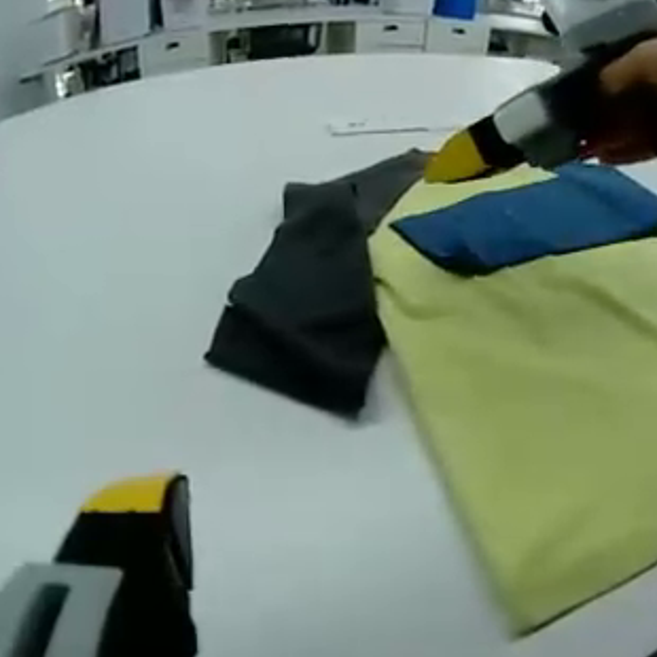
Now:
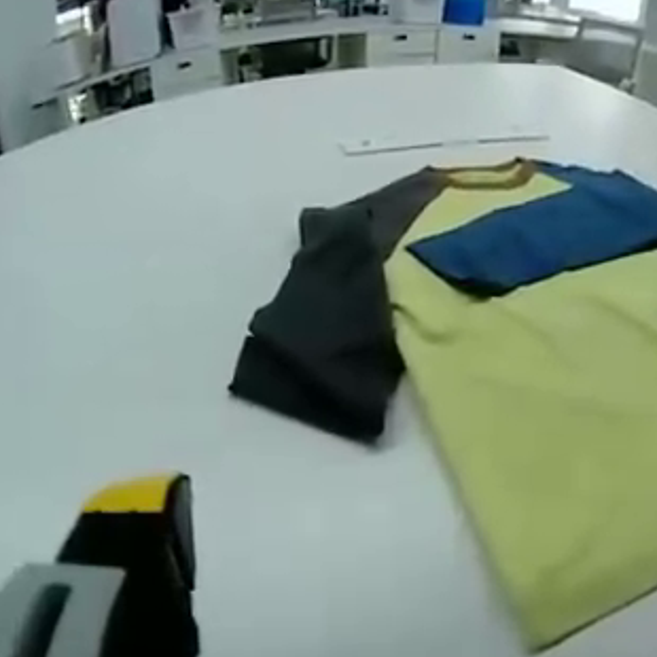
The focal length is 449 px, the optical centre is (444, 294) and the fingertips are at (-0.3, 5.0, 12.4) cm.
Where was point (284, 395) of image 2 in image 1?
[262, 366]
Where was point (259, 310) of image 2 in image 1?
[240, 280]
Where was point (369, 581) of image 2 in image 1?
[351, 561]
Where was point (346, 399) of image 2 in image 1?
[327, 371]
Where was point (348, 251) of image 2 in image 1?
[332, 225]
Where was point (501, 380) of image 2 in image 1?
[484, 358]
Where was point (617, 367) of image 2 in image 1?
[602, 351]
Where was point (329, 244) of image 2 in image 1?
[312, 218]
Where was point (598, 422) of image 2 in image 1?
[583, 404]
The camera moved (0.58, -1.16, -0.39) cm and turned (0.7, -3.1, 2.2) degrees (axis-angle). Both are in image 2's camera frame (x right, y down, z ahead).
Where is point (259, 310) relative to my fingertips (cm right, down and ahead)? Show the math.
In image 1: (240, 280)
Lens distortion: too large to triangulate
Depth ~ 29.0 cm
Right of the camera ~ -12.7 cm
Down from the camera ~ 1.1 cm
From the fingertips = (right, down, depth) - fingertips = (-12.7, 1.1, 29.0) - (-0.3, 5.0, 12.4) = (-12.4, -3.9, 16.6) cm
Between the fingers? no
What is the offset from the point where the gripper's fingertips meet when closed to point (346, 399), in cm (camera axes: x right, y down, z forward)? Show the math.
In image 1: (327, 371)
Lens distortion: too large to triangulate
Depth ~ 23.6 cm
Right of the camera ~ -5.3 cm
Down from the camera ~ 5.7 cm
From the fingertips = (right, down, depth) - fingertips = (-5.3, 5.7, 23.6) - (-0.3, 5.0, 12.4) = (-5.0, 0.7, 11.2) cm
Between the fingers? no
